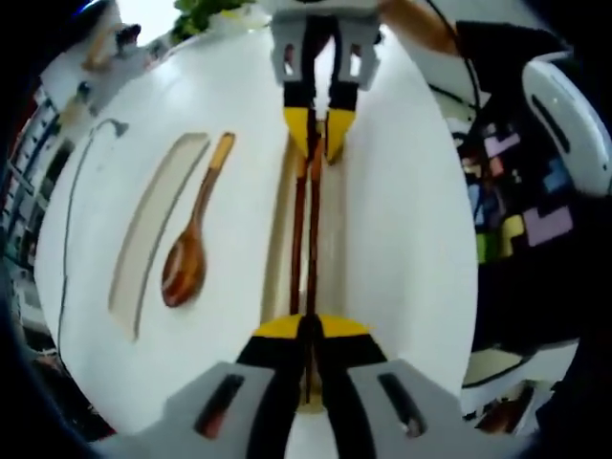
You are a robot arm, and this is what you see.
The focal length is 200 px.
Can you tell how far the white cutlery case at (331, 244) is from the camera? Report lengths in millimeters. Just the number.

150

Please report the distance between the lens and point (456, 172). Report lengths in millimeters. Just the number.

181

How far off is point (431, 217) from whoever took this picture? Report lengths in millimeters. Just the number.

159

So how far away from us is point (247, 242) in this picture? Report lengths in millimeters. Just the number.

152

